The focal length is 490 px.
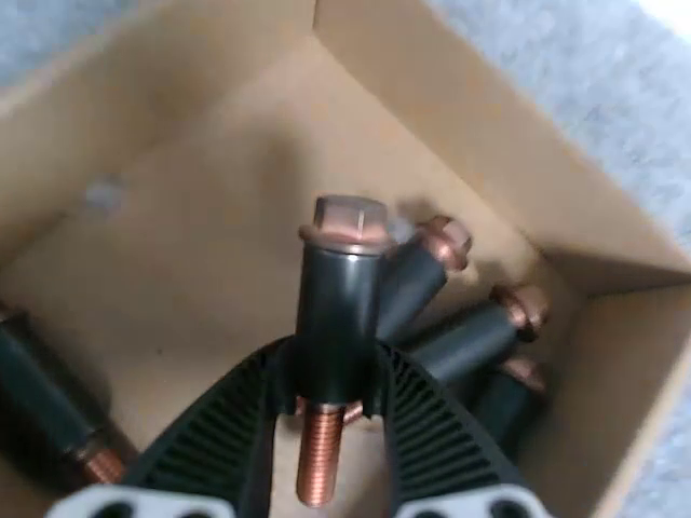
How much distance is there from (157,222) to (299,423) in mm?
80

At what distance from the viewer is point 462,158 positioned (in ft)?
0.555

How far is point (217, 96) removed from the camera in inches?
6.45

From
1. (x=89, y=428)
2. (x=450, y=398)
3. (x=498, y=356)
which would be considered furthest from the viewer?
(x=498, y=356)

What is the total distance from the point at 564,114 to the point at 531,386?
0.422 feet

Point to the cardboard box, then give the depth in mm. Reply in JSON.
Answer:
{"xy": [454, 118], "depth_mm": 159}

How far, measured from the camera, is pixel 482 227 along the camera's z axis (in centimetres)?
17.9

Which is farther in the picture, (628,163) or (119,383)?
(628,163)

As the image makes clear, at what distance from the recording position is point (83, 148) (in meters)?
0.131

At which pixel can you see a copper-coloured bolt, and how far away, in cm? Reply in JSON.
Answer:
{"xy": [348, 221], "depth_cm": 10.9}

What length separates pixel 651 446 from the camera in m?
0.116

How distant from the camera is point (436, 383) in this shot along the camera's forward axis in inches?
4.15

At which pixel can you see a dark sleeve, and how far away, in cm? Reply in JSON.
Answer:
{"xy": [336, 307], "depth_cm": 11.1}

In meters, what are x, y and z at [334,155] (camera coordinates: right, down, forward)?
(-0.009, -0.037, 0.176)

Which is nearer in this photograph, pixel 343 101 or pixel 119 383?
pixel 119 383

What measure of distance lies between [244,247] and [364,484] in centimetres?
8.6

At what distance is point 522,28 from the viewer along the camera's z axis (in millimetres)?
224

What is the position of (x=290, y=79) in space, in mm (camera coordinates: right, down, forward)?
(-25, -65, 176)

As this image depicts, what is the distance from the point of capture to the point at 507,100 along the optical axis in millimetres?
139

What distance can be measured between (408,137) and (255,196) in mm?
60
